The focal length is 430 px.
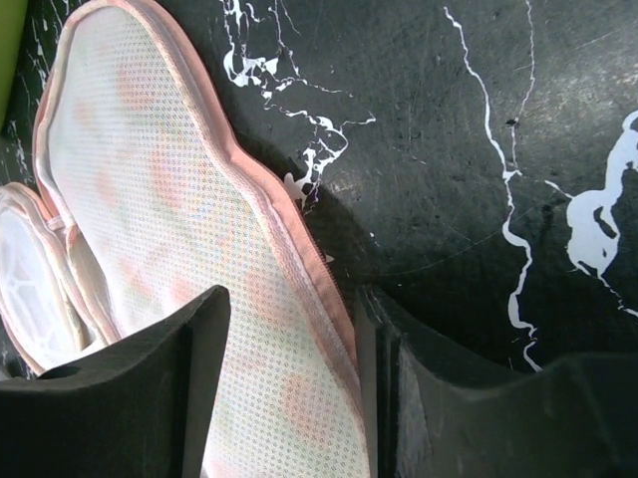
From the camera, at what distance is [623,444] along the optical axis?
31 mm

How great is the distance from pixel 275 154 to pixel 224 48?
0.05 metres

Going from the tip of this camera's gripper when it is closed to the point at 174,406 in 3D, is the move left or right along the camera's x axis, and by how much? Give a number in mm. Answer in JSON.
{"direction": "left", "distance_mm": 19}

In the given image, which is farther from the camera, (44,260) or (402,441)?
(44,260)

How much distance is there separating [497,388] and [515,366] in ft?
0.30

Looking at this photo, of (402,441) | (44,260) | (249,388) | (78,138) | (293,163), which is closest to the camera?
(402,441)

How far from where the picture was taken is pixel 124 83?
0.21m

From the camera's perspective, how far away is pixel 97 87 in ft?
0.74

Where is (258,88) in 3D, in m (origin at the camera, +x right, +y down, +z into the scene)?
(-0.023, -0.058, 0.167)

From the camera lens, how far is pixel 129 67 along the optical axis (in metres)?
0.20

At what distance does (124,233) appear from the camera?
0.764 ft

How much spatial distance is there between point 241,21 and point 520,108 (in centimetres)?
11.1

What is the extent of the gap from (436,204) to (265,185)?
0.216 feet

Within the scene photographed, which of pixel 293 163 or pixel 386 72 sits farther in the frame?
pixel 293 163

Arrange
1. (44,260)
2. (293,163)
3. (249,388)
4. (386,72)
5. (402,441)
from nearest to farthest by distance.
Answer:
1. (402,441)
2. (386,72)
3. (293,163)
4. (249,388)
5. (44,260)

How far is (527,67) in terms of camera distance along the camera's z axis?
10.7 cm

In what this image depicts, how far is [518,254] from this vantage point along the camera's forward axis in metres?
0.12

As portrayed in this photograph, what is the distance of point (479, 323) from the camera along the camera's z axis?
0.13 metres

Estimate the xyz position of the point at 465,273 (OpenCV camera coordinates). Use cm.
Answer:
(4.3, 1.0, 12.8)

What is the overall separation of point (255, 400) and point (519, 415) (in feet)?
0.51

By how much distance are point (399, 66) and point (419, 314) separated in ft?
0.25

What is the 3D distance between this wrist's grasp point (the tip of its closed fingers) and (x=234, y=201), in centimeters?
4.8

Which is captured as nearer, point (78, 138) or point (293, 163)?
point (293, 163)

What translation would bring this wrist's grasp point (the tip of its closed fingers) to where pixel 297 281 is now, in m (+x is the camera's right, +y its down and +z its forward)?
(0.002, -0.003, 0.008)

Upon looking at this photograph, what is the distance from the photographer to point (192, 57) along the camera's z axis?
18.6 cm

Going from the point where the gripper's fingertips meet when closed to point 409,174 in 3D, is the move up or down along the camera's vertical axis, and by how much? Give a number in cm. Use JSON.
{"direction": "up", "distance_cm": 3.8}

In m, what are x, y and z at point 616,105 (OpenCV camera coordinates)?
(0.067, -0.030, 0.097)
